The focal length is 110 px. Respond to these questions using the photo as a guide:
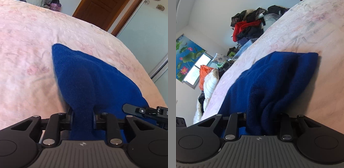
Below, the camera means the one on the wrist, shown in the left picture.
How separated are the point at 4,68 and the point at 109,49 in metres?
0.455

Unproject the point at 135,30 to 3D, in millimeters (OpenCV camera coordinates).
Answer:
(584, -603, 1106)

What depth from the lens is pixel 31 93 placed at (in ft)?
0.538

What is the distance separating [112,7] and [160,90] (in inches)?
84.96

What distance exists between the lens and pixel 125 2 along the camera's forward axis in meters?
1.989

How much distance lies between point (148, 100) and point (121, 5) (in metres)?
2.547

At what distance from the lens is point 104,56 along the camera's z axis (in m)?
0.414

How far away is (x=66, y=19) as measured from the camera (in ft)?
1.673

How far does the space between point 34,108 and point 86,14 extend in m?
2.448

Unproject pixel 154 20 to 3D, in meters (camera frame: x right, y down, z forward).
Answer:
(0.722, -0.639, 0.874)

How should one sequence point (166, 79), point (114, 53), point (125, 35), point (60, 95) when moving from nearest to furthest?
point (60, 95), point (114, 53), point (166, 79), point (125, 35)

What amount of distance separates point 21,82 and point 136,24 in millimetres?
1357

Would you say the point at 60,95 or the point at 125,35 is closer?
the point at 60,95

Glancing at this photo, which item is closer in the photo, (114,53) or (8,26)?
(8,26)

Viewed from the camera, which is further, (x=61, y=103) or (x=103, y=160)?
(x=61, y=103)

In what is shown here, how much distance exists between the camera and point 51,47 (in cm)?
27.6

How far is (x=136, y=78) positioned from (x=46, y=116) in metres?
0.399

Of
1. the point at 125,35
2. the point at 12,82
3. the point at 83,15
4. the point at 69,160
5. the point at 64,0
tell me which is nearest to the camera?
the point at 69,160

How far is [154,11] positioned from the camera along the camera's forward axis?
86.0 cm

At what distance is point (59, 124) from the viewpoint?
0.085 meters

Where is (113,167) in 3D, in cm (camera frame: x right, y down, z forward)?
(1.4, 3.8, 4.1)

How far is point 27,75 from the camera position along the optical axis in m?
0.183

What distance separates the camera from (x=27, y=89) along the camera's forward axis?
16.5cm
